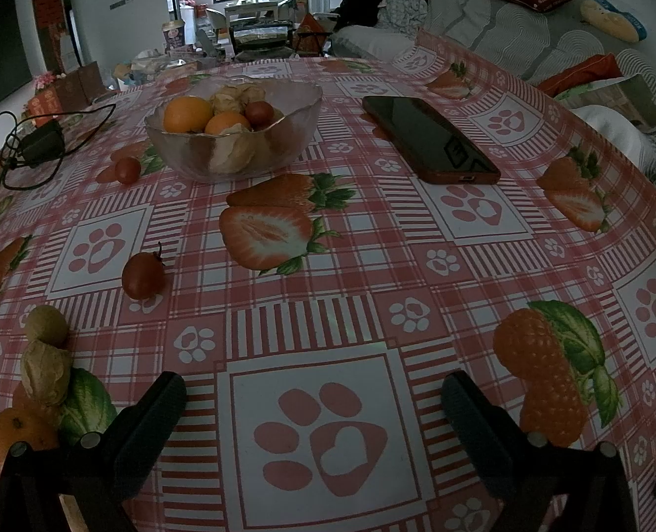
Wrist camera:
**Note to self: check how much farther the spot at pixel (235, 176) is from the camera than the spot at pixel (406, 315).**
Depth difference is 0.051 meters.

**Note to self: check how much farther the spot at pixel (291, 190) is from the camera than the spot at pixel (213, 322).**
Depth difference is 0.061 meters.

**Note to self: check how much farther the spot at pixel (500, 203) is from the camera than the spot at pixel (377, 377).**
Depth difference is 0.080 meters.

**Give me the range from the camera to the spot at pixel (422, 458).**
It's 0.091 meters away.

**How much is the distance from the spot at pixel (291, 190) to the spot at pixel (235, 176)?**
About 0.037 meters, straight-line.

